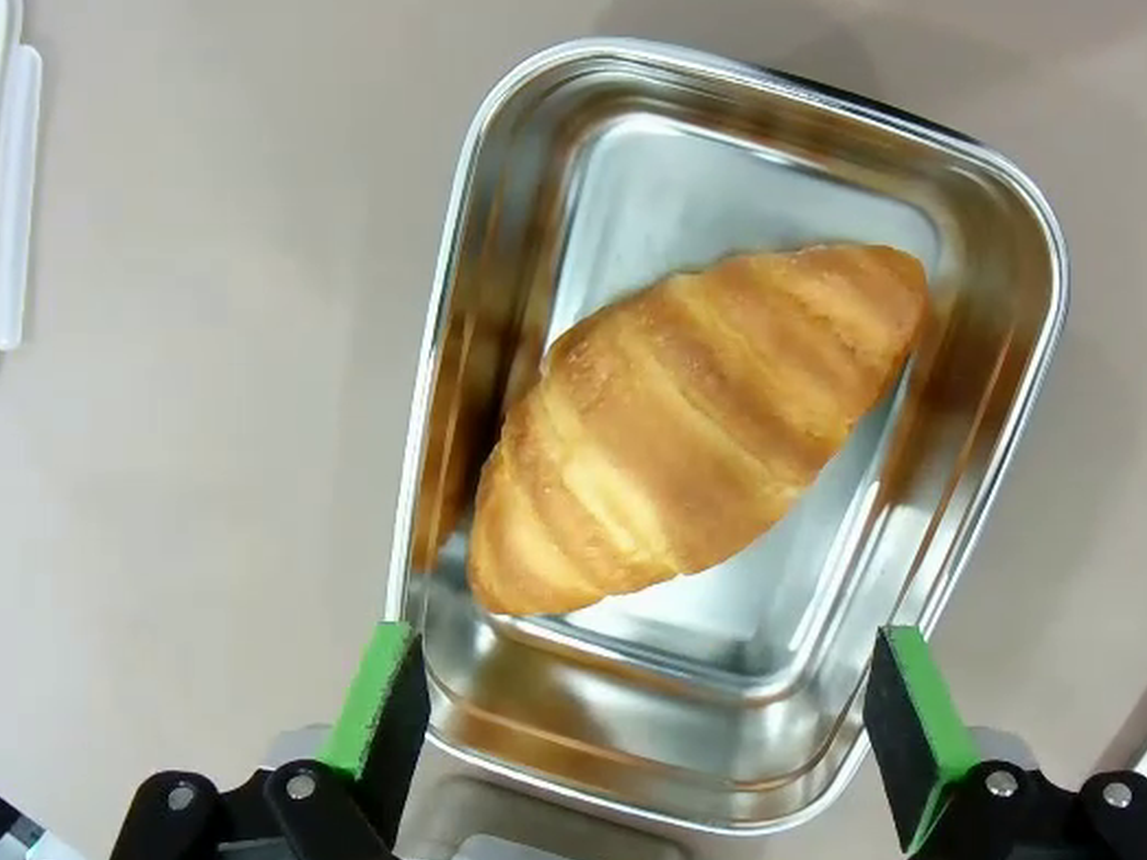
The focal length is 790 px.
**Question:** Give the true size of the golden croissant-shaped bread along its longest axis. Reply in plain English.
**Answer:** In the real world, the longest dimension of the golden croissant-shaped bread is about 12.7 cm.

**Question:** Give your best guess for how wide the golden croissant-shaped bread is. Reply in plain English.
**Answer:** The real-world width of the golden croissant-shaped bread is close to 6.3 cm.

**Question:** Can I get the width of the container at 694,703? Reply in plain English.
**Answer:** The real width of the container at 694,703 is roughly 12.7 cm.

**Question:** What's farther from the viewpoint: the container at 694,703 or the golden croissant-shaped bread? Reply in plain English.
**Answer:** In terms of distance to the camera, between the container at 694,703 and the golden croissant-shaped bread the larger belongs to the container.

